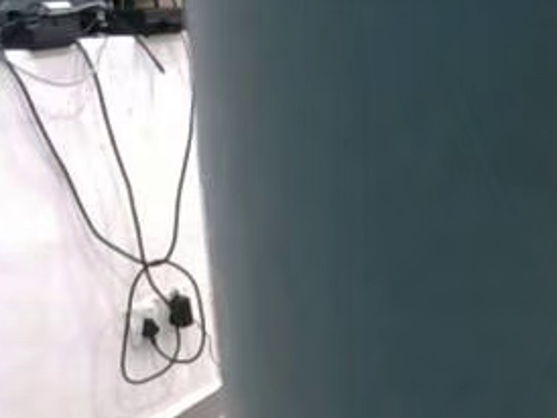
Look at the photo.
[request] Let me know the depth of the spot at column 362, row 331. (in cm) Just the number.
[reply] 4.7
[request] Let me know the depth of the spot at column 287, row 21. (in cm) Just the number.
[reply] 4.6
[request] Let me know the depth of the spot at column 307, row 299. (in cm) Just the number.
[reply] 4.9
